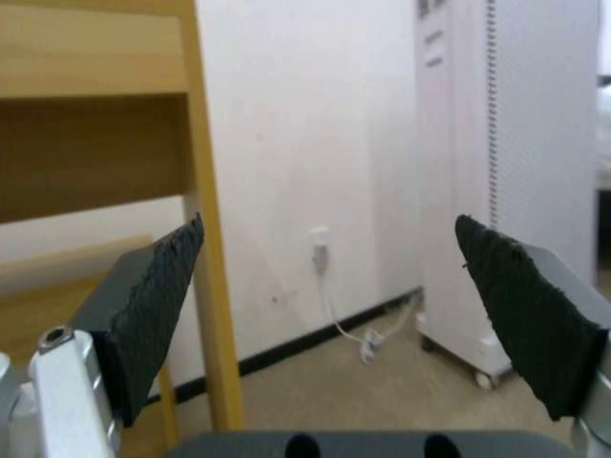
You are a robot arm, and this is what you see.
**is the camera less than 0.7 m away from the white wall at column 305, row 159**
No.

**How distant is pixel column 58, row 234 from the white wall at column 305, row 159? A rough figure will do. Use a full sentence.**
The segment joining the white wall at column 305, row 159 and pixel column 58, row 234 has a length of 0.86 m.

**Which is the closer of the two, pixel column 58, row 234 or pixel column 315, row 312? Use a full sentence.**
When pixel column 58, row 234 and pixel column 315, row 312 are compared by distance to the camera, the closer is pixel column 58, row 234.

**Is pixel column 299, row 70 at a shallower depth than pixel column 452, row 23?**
No.

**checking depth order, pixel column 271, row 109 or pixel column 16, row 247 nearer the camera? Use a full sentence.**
Between pixel column 16, row 247 and pixel column 271, row 109, the nearer to the camera turns out to be pixel column 16, row 247.

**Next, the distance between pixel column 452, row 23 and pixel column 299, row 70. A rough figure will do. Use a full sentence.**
In the real scene, pixel column 452, row 23 and pixel column 299, row 70 are separated by 0.57 m, point to point.

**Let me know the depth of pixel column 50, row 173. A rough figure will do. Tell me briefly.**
The depth at pixel column 50, row 173 is 0.66 m.

